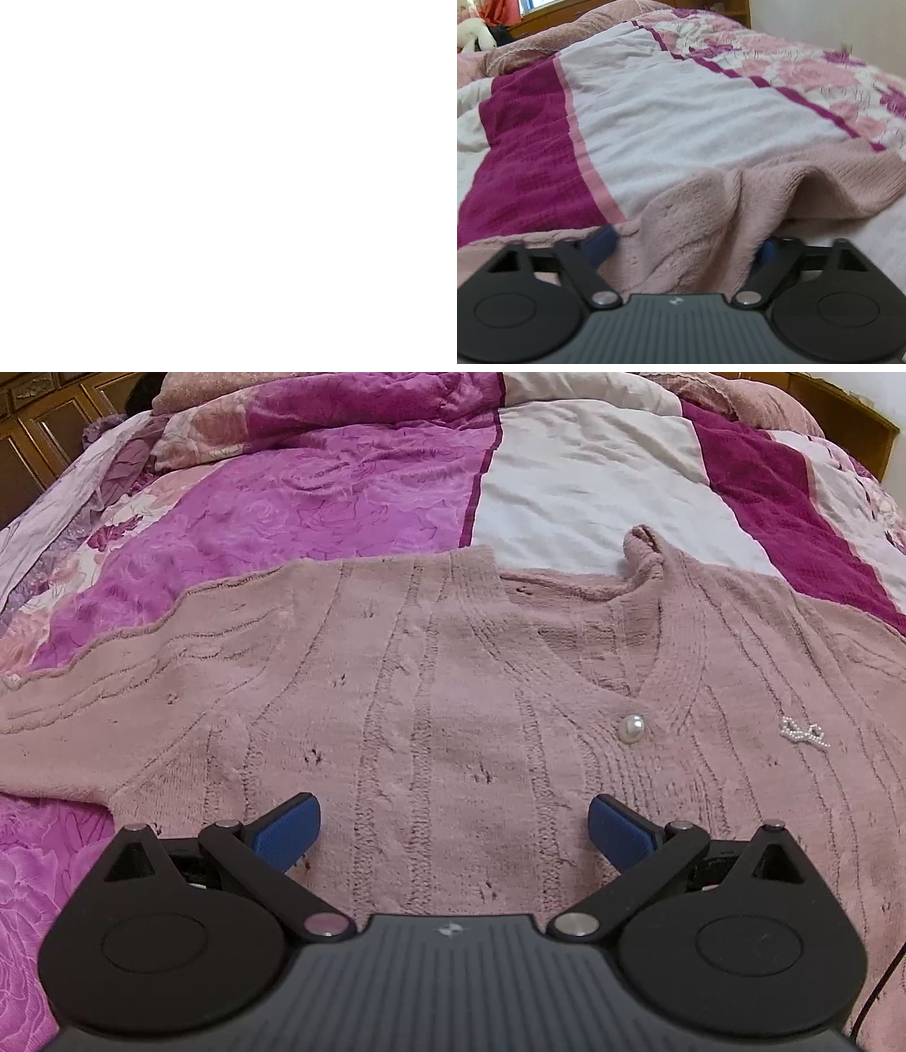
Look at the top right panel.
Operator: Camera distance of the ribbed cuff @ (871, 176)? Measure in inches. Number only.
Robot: 5.0
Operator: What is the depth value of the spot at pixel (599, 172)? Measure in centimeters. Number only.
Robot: 19.1
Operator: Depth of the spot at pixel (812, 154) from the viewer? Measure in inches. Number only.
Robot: 6.4
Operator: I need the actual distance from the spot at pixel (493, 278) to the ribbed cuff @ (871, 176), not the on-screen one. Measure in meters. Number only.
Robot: 0.200
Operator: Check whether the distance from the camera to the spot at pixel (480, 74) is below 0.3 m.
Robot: no
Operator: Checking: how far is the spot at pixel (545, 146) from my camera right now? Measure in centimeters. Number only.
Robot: 24.7
